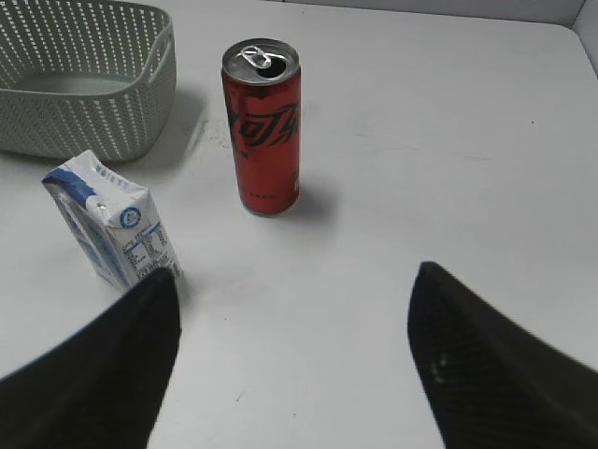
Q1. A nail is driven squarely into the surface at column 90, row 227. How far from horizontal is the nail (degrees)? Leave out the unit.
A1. 5

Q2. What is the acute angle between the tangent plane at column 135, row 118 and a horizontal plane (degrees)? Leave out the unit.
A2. 75

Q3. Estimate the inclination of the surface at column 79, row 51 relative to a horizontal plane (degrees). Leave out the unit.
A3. 81

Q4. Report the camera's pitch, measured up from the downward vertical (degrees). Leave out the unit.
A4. 37

